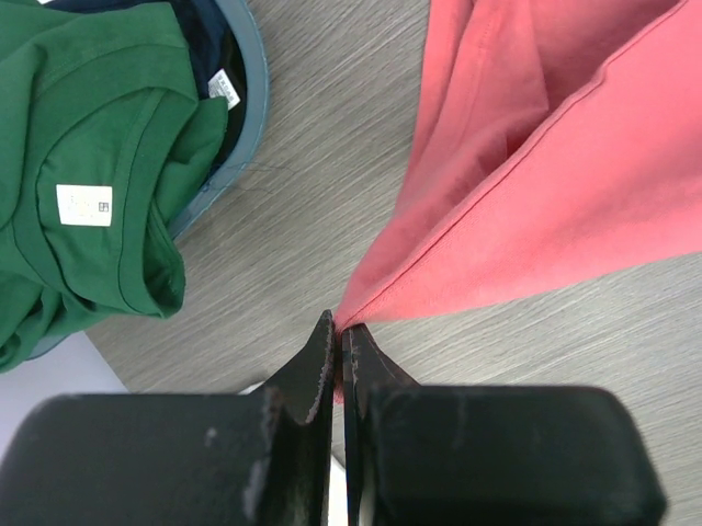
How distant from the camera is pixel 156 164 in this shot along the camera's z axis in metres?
0.26

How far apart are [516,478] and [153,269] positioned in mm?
280

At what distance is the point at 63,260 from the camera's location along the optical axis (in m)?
0.28

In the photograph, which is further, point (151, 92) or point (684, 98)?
point (151, 92)

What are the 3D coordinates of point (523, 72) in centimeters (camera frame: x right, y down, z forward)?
(9.7, -10.9, 24.3)

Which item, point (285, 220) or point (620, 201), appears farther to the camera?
point (285, 220)

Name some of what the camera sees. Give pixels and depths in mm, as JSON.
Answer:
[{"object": "green shirt", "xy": [87, 141], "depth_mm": 263}]

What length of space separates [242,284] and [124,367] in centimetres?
16.9

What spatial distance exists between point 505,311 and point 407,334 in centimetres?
7.8

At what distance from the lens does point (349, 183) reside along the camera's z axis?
12.76 inches

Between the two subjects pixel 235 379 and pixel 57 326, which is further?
pixel 235 379

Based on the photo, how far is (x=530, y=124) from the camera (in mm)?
239

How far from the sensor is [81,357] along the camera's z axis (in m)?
0.43

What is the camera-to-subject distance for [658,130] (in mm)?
230

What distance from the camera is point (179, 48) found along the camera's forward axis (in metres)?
0.25

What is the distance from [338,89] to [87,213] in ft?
0.61

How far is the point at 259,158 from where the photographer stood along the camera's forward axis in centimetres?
33.4

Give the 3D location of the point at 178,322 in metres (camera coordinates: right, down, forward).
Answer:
(-0.160, 0.053, 0.396)
